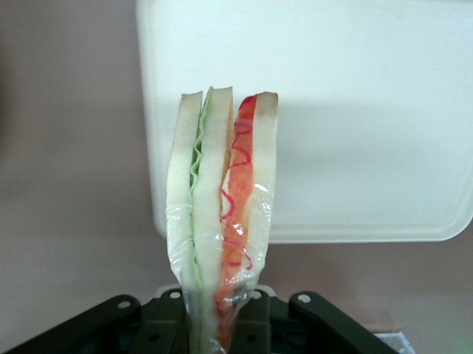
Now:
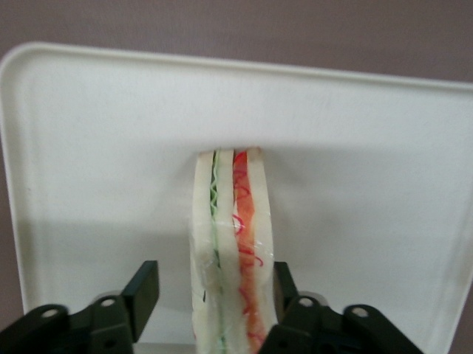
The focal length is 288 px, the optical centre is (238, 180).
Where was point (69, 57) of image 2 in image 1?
out of view
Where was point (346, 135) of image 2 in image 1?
[411, 43]
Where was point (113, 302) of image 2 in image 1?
on the gripper
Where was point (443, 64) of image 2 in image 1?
out of view
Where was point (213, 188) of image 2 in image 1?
moved
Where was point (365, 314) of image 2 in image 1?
on the gripper
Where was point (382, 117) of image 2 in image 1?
[442, 25]
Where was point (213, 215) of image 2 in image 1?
moved
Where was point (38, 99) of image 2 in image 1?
[166, 19]
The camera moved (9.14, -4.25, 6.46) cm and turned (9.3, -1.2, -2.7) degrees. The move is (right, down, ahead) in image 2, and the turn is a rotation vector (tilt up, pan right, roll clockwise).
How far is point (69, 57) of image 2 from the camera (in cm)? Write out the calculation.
In image 1: out of view, so can't triangulate
Depth by eye ≈ 19.6 cm
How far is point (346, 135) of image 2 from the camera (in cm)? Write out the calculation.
In image 1: (411, 43)
Lens distortion: small
Corrected for the turn = (411, 43) rotated by (-9.3, 1.2, 2.7) degrees = (414, 103)
Parallax in x = 414 − 346 = 68 px
Pixels from centre = 414 − 238 = 176 px
Depth = (focal length × move right − pixels from centre × move ahead) ÷ parallax = (288 × 9.14 − 176 × 6.46) ÷ 68 = (2632.32 − 1136.96) ÷ 68 = 1495.36 ÷ 68 = 22.0 cm
